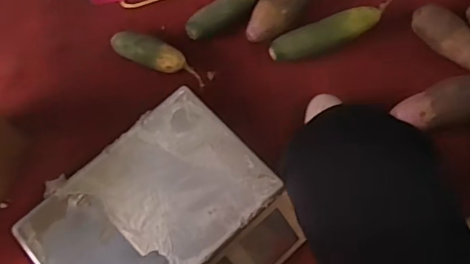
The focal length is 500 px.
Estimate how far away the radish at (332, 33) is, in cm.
89.0
